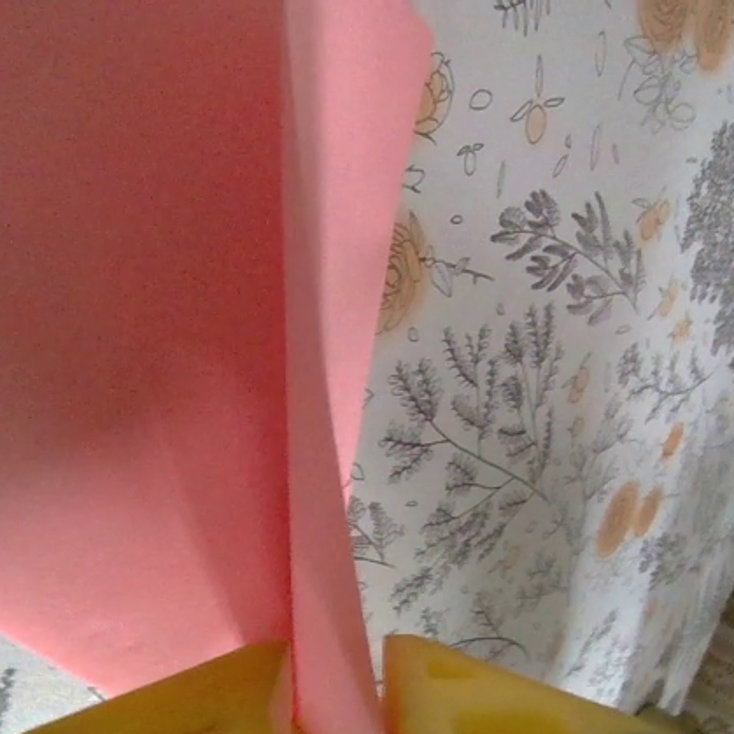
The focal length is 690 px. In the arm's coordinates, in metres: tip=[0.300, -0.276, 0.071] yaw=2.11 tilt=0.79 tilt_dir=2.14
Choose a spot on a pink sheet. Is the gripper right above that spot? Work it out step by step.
Pink sheet: at (98, 375)
Where the gripper would land: (334, 668)
Error right in the picture ≈ -0.005 m
Error up in the picture ≈ 0.033 m
Picture right, in the arm's axes = (cos(yaw), sin(yaw)) = (cos(2.11), sin(2.11)) = (-0.513, 0.858)
Picture up, in the arm's axes = (-sin(yaw), cos(yaw)) = (-0.858, -0.513)
Move = error right × picture right + error up × picture up = -0.005 × (-0.513, 0.858) + 0.033 × (-0.858, -0.513) = (-0.026, -0.021) m
Goal = tip + move = (0.300, -0.276) + (-0.026, -0.021) = (0.274, -0.297) m
Distance to move = √((-0.026)² + (-0.021)²) = 0.033 m
Lined up (within 0.02 m)? 0.033 ≥ 0.02, so no
